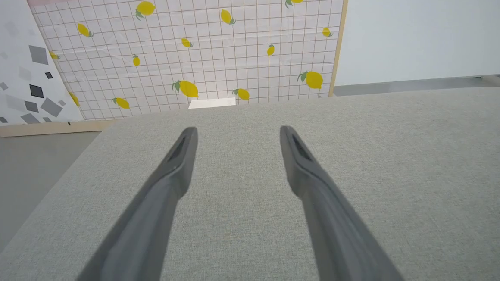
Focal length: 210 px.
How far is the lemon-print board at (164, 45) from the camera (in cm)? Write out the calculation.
Actual size ≈ 126.9 cm
Opposite edges: (46, 45), (338, 45)
Size in the image = 338 - 46 = 292 px
Depth = focal length · actual size / size in the image = 210 · 126.9 / 292 = 91.3 cm
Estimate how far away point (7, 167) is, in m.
0.970
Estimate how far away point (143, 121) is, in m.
0.488
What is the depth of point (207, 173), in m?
0.313
